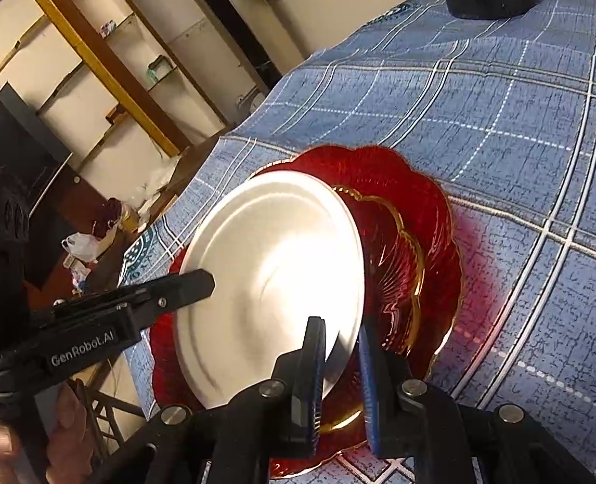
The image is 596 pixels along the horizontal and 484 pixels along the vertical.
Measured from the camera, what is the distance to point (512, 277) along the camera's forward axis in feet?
0.457

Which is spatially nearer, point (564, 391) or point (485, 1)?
point (564, 391)

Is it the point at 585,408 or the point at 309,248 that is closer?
the point at 585,408

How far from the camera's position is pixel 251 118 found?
446 millimetres

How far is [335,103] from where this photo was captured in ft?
1.138

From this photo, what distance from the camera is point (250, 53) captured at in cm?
170.2

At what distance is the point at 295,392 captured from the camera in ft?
0.262

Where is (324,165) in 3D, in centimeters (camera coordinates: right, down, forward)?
(1.7, -5.2, 21.5)

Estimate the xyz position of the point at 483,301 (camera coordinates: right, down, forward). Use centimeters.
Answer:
(9.5, 3.1, 14.3)

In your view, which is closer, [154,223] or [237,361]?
[237,361]

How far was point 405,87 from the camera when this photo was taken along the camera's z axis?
290 mm

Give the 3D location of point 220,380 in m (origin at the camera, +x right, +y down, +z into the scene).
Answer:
(-0.047, 0.080, 0.171)

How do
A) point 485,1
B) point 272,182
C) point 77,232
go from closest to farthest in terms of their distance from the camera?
point 272,182, point 485,1, point 77,232

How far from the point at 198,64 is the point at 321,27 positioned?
2.704ft

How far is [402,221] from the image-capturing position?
0.544 ft

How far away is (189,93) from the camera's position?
1.871 m

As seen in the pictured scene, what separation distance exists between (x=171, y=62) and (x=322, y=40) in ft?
3.217

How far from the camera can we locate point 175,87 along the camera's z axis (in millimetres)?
1805

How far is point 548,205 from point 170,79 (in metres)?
2.147

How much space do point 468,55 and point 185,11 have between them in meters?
2.051

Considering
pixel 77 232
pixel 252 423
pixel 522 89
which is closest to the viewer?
pixel 252 423

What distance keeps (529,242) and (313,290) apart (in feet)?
0.405

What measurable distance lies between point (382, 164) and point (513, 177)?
8.9 cm
